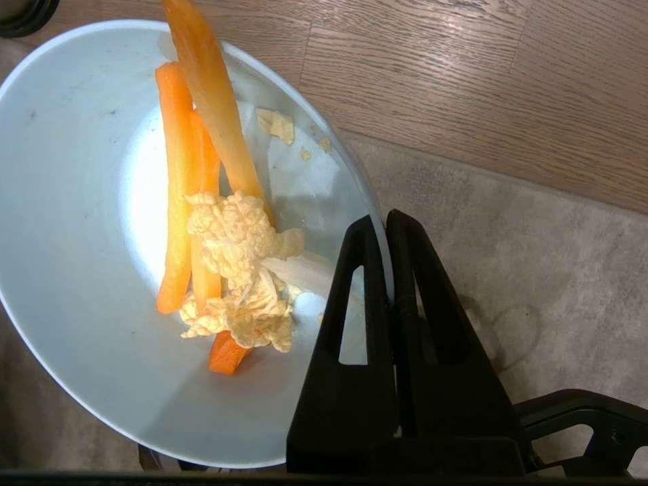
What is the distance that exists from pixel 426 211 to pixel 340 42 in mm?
295

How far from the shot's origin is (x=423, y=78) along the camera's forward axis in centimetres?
65.5

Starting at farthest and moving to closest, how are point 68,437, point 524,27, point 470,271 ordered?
point 68,437 > point 470,271 > point 524,27

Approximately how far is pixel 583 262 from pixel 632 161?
17.0cm

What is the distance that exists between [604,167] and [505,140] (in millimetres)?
154

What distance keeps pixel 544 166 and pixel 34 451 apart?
1.244 m

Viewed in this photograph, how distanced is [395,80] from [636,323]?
56.5 centimetres

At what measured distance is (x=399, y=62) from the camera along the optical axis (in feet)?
2.152

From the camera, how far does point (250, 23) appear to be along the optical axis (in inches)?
26.93

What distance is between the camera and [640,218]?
646 millimetres

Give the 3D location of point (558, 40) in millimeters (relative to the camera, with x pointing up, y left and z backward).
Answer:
(292, -338, -604)

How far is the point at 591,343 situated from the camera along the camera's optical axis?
0.715m

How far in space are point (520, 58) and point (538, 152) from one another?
142mm

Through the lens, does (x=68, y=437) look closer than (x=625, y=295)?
No

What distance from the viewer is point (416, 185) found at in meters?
0.699

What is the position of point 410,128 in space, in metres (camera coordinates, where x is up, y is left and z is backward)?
(0.181, -0.137, -0.678)

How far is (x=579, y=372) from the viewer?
0.733 metres

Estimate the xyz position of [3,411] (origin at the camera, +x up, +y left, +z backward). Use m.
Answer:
(-0.384, 0.729, -1.026)

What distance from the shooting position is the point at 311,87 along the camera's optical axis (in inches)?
27.19

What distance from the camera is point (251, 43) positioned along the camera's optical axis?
69.0 centimetres

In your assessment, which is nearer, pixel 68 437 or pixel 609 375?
pixel 609 375

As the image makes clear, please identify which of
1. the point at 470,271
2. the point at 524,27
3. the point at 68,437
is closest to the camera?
the point at 524,27

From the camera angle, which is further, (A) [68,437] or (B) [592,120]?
(A) [68,437]
